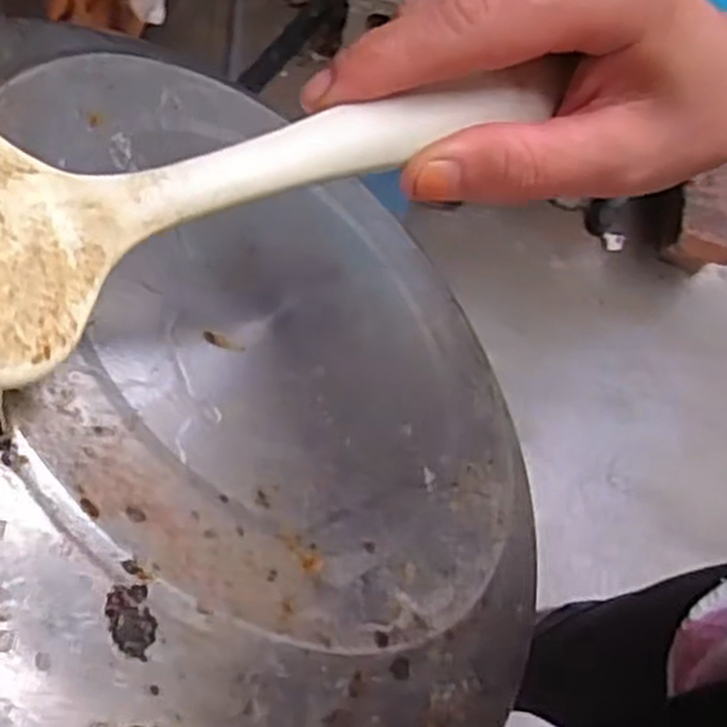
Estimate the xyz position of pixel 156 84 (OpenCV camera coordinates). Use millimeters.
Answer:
(-70, -94, 286)

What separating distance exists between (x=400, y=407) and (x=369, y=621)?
0.080m

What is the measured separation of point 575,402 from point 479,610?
128.1 centimetres

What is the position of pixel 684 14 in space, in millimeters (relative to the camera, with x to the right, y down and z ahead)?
(76, -83, 212)

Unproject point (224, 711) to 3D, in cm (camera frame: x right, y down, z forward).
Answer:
(-3.0, 7.4, 19.3)

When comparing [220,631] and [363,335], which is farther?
[363,335]

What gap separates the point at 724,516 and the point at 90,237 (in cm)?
147.5

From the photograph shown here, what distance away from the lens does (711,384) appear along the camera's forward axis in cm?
159.5

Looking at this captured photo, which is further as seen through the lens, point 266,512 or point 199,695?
point 266,512

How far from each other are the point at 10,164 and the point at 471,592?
173 millimetres

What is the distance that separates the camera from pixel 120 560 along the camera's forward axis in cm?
18.6

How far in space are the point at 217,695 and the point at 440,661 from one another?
0.239ft

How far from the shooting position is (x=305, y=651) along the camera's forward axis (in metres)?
0.209

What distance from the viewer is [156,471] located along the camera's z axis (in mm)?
204

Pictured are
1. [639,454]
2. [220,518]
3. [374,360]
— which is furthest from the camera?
[639,454]

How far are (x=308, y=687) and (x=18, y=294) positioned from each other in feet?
0.365

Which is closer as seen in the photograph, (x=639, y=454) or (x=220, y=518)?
(x=220, y=518)

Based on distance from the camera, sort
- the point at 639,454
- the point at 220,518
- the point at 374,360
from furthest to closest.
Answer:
the point at 639,454, the point at 374,360, the point at 220,518

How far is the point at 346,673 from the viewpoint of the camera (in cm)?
21.7

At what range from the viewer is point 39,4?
129.4 centimetres

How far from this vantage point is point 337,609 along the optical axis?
222 mm

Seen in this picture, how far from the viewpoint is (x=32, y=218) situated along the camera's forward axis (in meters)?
0.178

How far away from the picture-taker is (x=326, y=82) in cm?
21.3
